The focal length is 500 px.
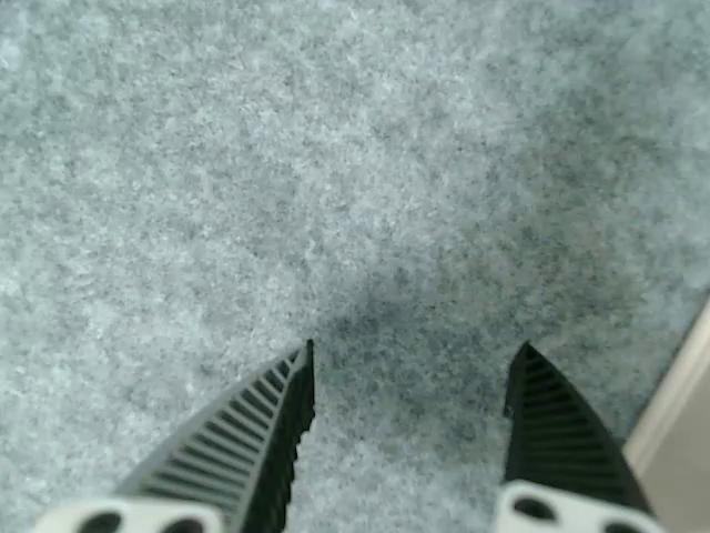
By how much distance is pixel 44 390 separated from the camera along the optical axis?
152 millimetres

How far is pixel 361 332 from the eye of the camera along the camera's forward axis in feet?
0.47

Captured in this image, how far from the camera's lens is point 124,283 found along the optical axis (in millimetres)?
143

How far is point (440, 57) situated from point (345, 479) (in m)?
0.13

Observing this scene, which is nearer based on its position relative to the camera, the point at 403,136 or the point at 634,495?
the point at 634,495

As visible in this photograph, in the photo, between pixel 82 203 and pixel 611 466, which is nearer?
pixel 611 466

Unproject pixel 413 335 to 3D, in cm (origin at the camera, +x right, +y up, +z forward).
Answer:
(1.9, -2.1, 14.5)

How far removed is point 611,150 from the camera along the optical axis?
0.428 feet

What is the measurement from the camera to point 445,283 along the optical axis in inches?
5.53

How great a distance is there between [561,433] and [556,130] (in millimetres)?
76

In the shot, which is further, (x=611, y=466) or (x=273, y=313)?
(x=273, y=313)

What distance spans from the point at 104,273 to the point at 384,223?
0.262 ft

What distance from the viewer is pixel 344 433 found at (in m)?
0.15

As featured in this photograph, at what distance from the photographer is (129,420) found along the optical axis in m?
0.15

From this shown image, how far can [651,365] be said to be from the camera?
5.73 inches

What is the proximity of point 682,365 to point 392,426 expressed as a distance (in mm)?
82

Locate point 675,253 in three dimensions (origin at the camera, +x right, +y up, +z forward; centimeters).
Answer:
(8.9, 0.3, 13.6)

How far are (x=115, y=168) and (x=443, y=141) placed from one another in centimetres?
8.7

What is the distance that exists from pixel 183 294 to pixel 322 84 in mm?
69

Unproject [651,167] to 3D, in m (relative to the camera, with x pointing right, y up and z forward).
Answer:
(0.079, 0.025, 0.131)

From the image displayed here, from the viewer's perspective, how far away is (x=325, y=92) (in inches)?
5.08
